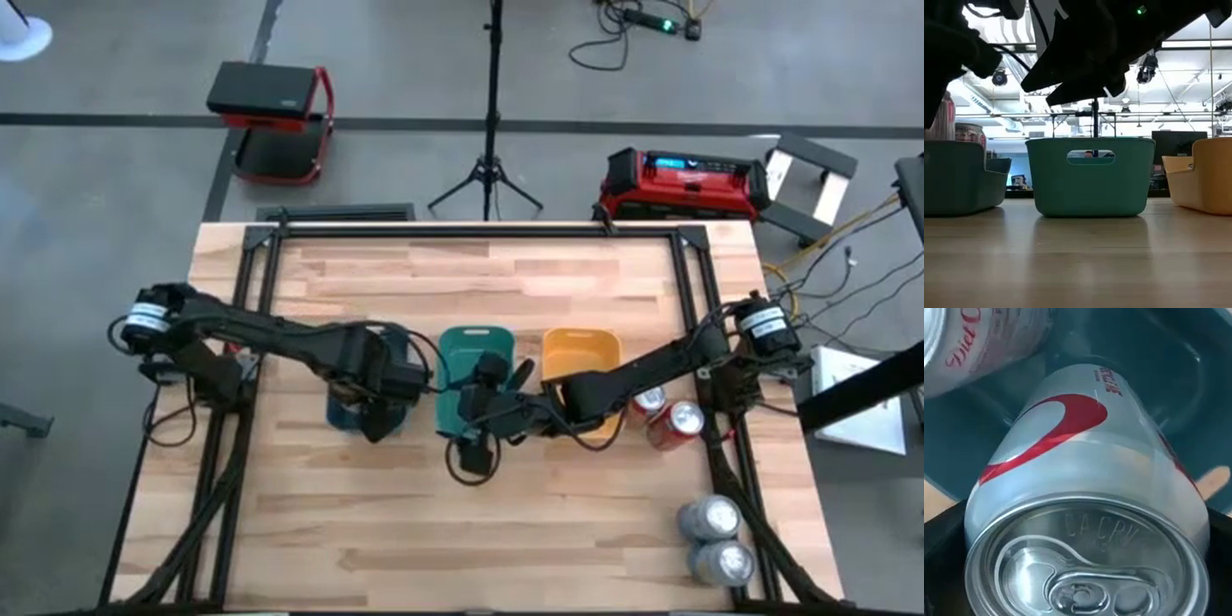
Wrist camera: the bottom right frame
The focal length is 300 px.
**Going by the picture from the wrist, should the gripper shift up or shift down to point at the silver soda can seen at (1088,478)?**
Up

